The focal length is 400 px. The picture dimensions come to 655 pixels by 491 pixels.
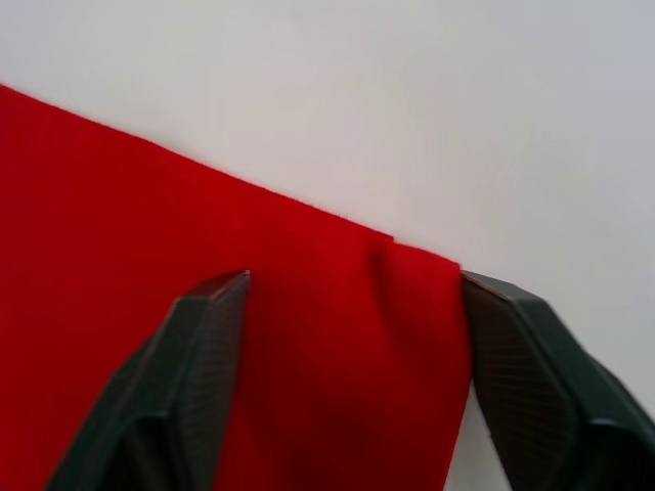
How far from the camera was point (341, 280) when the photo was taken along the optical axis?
98 mm

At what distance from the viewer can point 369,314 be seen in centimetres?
9.5

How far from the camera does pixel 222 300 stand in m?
0.077

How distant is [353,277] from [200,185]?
5.0cm

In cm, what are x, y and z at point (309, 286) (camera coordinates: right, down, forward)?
(-0.4, 1.1, 9.7)

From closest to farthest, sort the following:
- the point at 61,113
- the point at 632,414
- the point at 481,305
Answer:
the point at 632,414, the point at 481,305, the point at 61,113

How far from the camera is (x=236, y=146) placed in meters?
0.108

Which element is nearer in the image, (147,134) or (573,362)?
(573,362)

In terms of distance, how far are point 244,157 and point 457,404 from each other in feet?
0.263

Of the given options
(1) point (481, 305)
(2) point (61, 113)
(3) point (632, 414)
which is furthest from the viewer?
(2) point (61, 113)

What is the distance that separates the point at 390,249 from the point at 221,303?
0.147 feet

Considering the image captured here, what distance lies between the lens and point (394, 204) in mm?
99

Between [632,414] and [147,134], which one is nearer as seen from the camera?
[632,414]

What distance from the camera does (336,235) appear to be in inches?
4.07

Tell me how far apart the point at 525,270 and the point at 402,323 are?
0.030 meters

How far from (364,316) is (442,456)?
3.4 cm

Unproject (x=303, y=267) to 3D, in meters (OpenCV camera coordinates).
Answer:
(-0.006, 0.006, 0.100)

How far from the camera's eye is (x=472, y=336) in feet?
0.289

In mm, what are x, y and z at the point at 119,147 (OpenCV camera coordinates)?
(-60, -28, 115)

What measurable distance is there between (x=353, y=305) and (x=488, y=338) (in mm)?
31

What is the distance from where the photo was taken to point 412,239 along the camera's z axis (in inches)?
3.72

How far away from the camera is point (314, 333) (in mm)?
93

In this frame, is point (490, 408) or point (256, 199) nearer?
point (490, 408)
